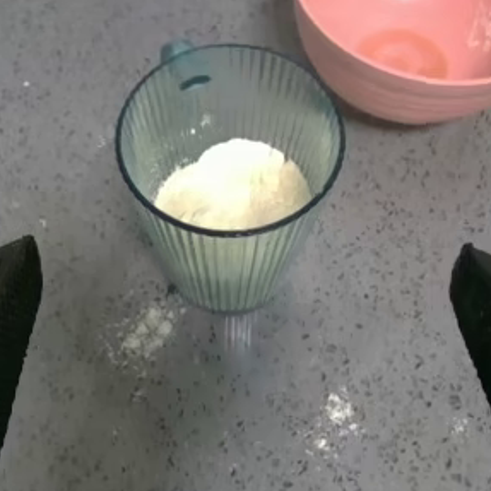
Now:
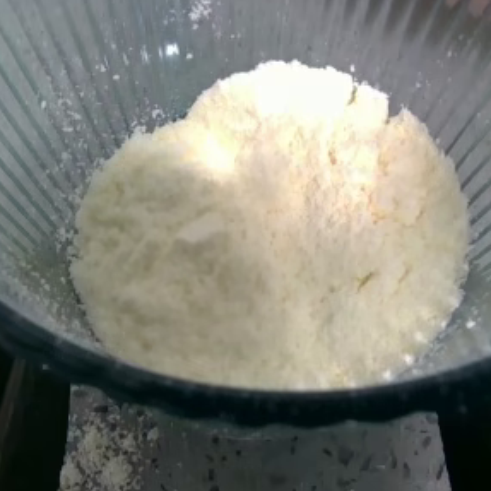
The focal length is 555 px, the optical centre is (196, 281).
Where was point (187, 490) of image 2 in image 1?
[200, 334]
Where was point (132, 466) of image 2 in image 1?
[173, 325]
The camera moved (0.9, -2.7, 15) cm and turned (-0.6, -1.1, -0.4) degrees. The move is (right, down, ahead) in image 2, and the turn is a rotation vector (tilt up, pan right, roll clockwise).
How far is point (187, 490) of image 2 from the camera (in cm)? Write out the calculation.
Same point in image 1: (200, 334)
Lens distortion: small
Corrected for the turn = (200, 334) rotated by (0.6, 1.1, 0.4) degrees = (210, 328)
Parallax in y = 328 - 490 = -162 px
Pixels from centre = 328 - 281 = 47 px
Depth = (focal length × move down - pixels from centre × move ahead) / parallax = (555 × (-2.7) - 47 × 15) / (-162) = (-1498.5 - 705) / (-162) = -2203.5 / (-162) = 13.6 cm
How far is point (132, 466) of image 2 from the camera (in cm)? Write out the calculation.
Same point in image 1: (173, 325)
Lens distortion: small
Corrected for the turn = (173, 325) rotated by (0.6, 1.1, 0.4) degrees = (183, 319)
Parallax in y = 319 - 466 = -147 px
Pixels from centre = 319 - 281 = 38 px
Depth = (focal length × move down - pixels from centre × move ahead) / parallax = (555 × (-2.7) - 38 × 15) / (-147) = (-1498.5 - 570) / (-147) = -2068.5 / (-147) = 14.1 cm
